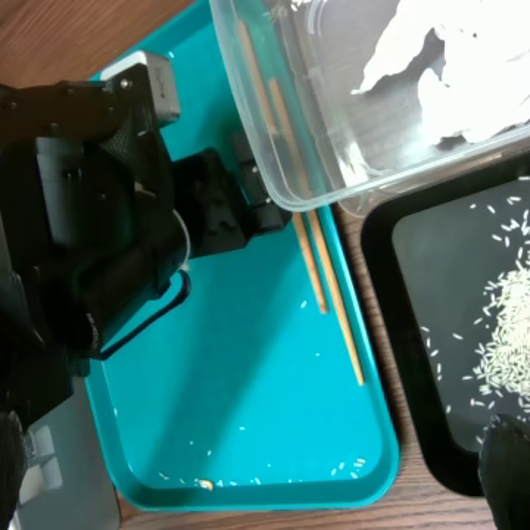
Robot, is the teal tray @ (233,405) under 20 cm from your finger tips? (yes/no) no
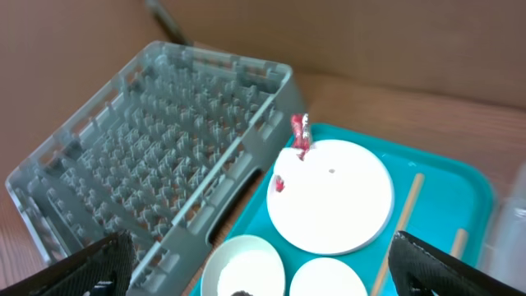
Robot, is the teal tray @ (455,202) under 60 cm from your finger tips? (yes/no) yes
